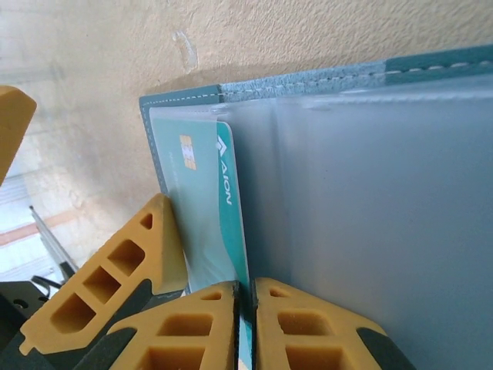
Question: distance left right from fingers to the card holder seen at x=323, y=77, in mm? Tell me briefly.
Answer: I'd say 17 mm to the right.

Question: Please report the distance between the lens and the card holder seen at x=323, y=77. Use mm. Tell me briefly.
Answer: The card holder seen at x=323, y=77 sits about 66 mm away.

Question: wrist view, fingers at the card holder seen at x=323, y=77, up or down? Tell me briefly.
Answer: Shift up.

